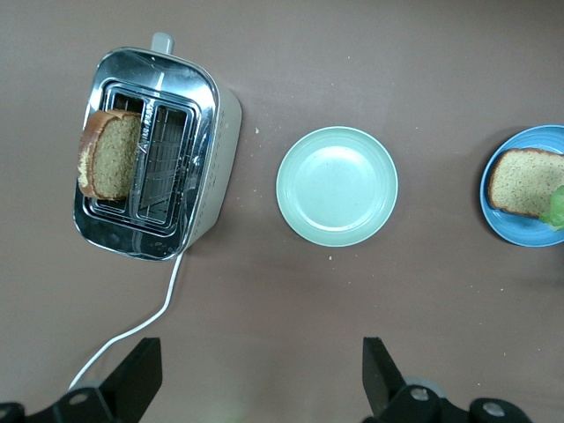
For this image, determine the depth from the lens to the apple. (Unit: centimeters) can't see any apple
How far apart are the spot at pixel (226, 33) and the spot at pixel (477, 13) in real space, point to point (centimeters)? 39.4
